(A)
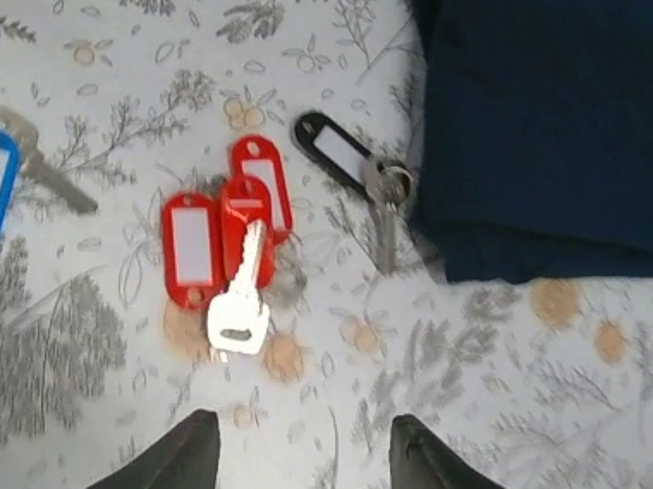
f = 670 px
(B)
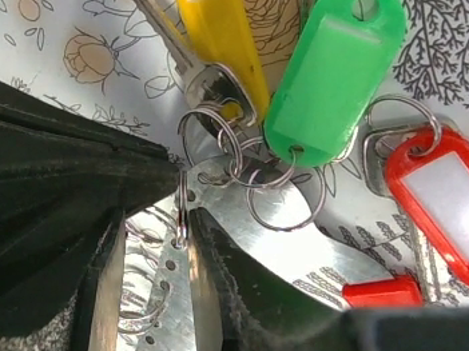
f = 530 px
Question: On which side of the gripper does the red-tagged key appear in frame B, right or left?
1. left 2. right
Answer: 2

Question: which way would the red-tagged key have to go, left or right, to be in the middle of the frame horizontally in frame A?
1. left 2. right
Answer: 2

